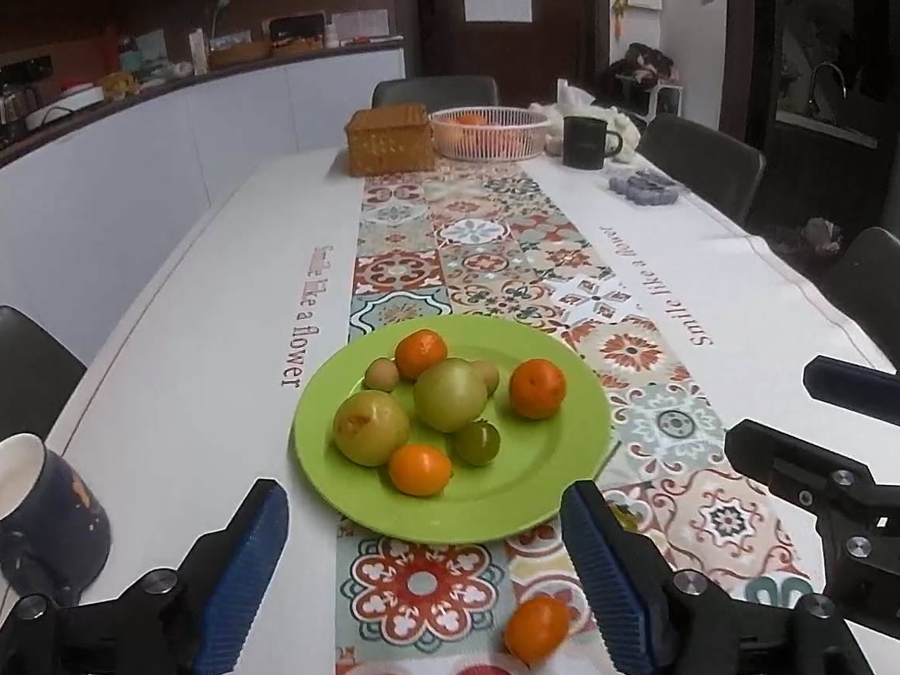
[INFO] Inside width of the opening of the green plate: 0.198 meters
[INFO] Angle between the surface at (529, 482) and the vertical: 69 degrees
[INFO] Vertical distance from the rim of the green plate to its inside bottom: 0.016 meters
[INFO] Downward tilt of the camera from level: 36 degrees
